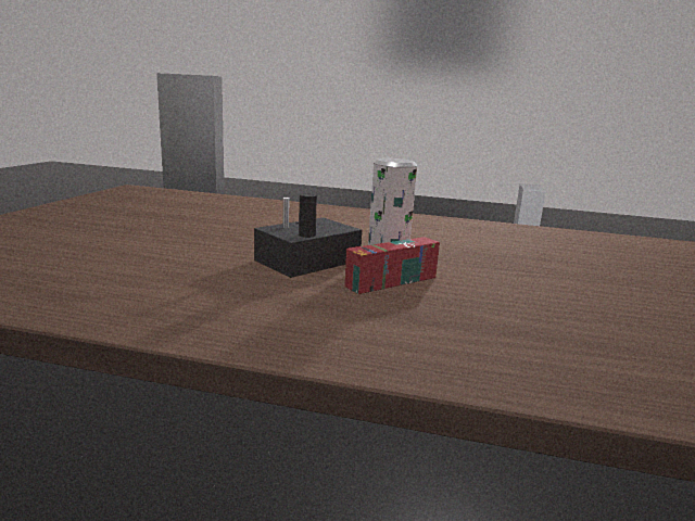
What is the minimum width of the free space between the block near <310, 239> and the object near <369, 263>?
0.058m.
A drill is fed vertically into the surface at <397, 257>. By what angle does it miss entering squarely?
90 degrees.
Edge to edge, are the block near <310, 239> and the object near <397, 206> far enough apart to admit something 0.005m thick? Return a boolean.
True
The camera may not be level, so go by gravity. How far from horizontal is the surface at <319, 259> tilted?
90 degrees.
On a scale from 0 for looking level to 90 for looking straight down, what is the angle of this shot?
18 degrees.
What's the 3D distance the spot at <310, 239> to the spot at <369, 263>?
0.088m.
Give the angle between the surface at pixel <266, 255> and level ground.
90 degrees.
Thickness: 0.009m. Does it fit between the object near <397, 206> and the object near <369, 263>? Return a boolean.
True
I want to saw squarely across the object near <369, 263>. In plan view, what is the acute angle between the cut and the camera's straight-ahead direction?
35 degrees.
